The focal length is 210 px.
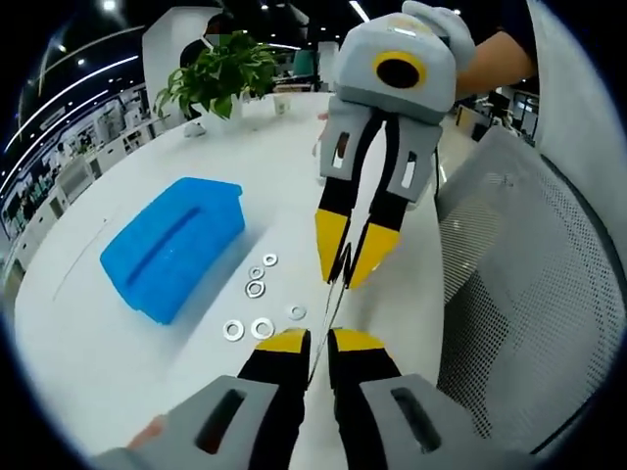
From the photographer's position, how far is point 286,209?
26.9 centimetres

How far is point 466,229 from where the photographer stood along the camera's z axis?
219 mm

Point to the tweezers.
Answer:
[332, 309]

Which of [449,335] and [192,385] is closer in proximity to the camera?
[192,385]

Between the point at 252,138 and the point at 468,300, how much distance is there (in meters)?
0.579

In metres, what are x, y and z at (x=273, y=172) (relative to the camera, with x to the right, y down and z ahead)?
(-0.075, -0.109, 0.343)

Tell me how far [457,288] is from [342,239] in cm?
17.5

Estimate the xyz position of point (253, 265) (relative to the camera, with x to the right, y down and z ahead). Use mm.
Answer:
(-65, 31, 203)

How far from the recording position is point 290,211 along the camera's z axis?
26.5 centimetres

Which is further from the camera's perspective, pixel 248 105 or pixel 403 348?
pixel 248 105

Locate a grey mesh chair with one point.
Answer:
(509, 274)

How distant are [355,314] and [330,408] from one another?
83mm

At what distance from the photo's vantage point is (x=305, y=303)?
0.174m

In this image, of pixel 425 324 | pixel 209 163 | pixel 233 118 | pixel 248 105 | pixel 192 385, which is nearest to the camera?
pixel 192 385

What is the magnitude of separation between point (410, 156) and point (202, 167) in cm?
41.8

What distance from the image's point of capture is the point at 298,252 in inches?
8.51

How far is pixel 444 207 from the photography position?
277mm

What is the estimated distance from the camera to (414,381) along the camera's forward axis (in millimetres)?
50

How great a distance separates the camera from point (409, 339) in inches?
5.67
